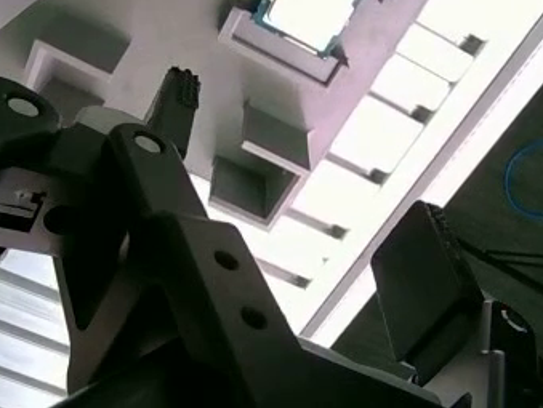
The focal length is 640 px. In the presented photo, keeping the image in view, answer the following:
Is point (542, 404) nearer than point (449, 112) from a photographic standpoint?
Yes

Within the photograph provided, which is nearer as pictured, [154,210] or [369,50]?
[154,210]

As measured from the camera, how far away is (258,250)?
1.177ft

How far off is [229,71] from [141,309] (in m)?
0.217

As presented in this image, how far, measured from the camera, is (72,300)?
0.357 ft

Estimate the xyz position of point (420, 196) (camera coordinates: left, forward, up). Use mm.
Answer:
(-79, 340, 4)

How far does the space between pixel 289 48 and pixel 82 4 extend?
94 millimetres

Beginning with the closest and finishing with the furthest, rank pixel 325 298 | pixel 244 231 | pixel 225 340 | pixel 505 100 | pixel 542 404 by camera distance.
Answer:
pixel 225 340
pixel 542 404
pixel 505 100
pixel 244 231
pixel 325 298

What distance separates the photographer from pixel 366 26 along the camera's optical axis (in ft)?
0.933

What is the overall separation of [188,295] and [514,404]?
0.049 metres

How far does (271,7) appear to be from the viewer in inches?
10.50

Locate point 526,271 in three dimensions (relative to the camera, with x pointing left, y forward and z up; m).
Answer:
(-0.552, 1.385, -0.146)

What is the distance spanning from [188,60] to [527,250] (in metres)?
1.281

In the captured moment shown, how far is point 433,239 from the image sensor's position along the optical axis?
147 millimetres

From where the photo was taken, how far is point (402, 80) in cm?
30.6

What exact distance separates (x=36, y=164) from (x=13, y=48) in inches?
8.59

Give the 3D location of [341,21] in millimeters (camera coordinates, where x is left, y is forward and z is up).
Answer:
(-30, 270, 78)

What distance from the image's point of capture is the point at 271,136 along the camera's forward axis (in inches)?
11.35

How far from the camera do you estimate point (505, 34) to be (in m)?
0.294

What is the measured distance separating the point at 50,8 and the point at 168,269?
23.2 centimetres

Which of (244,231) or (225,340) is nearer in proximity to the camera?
(225,340)

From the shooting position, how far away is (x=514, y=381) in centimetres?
9.6

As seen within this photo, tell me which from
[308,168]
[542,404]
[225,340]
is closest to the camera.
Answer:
[225,340]
